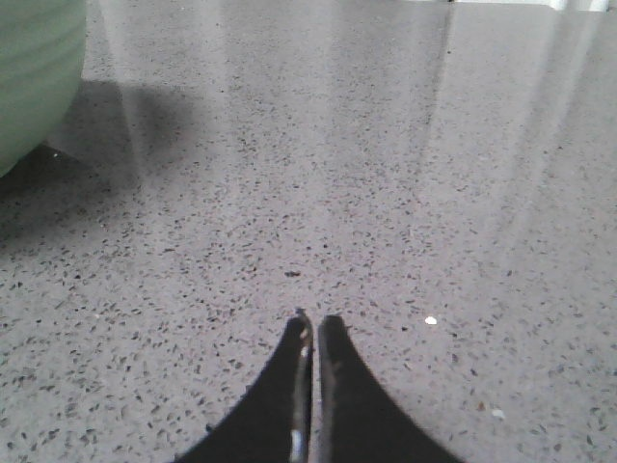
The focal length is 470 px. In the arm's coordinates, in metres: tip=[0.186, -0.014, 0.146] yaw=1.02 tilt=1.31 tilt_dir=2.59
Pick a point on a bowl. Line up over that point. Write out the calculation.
Bowl: pixel (34, 78)
Going straight down, the gripper lands at: (316, 432)
Offset right in the picture: about -0.111 m
Offset up in the picture: about 0.115 m
Picture right, in the arm's axes = (cos(yaw), sin(yaw)) = (cos(1.02), sin(1.02)) = (0.523, 0.852)
Picture up, in the arm's axes = (-sin(yaw), cos(yaw)) = (-0.852, 0.523)
Move = offset right * picture right + offset up * picture up = -0.111 * (0.523, 0.852) + 0.115 * (-0.852, 0.523) = (-0.156, -0.034) m
Goal = tip + move = (0.186, -0.014) + (-0.156, -0.034) = (0.030, -0.048) m
Distance to move = sqrt((-0.156)^2 + (-0.034)^2) = 0.160 m
Lined up before moving (within 0.02 m)? 0.160 >= 0.02, so no
